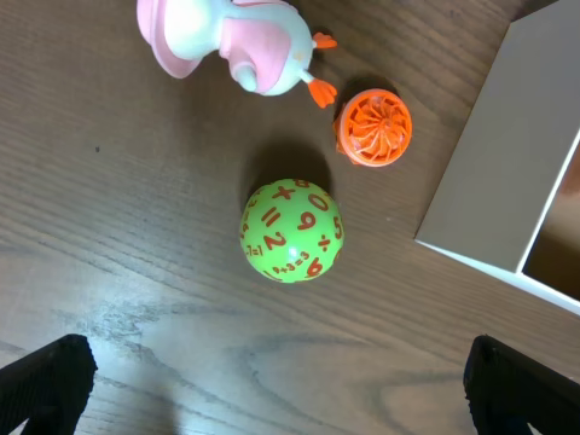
- the orange disc offset from fingertips along pointing direction: 0.192 meters
- fingertips to the green number ball along approach axis: 0.124 meters
- tool tip to the pink-and-white duck toy: 0.186 meters
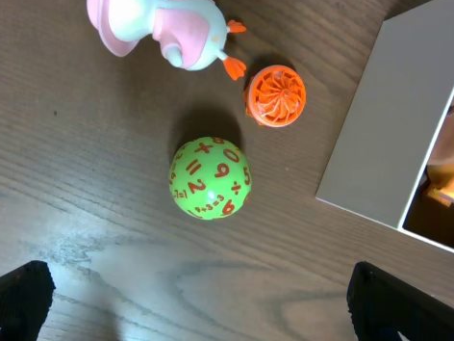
- the green number ball offset from fingertips along pointing direction: 0.124 meters
- fingertips to the orange disc along approach axis: 0.192 meters
- tool tip to the pink-and-white duck toy: 0.186 meters
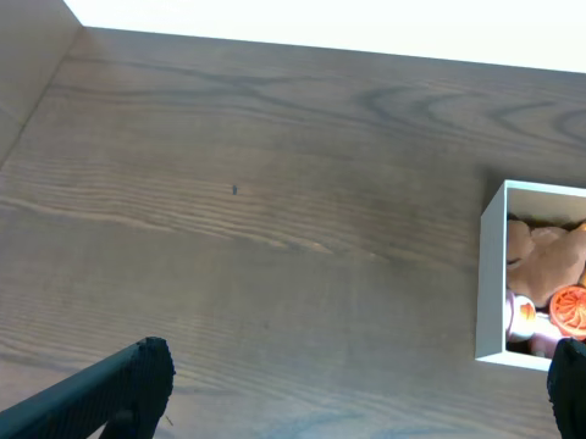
- the brown plush toy offset from fingertips along pointing direction: 0.292 meters
- fingertips to the orange disc along approach axis: 0.251 meters
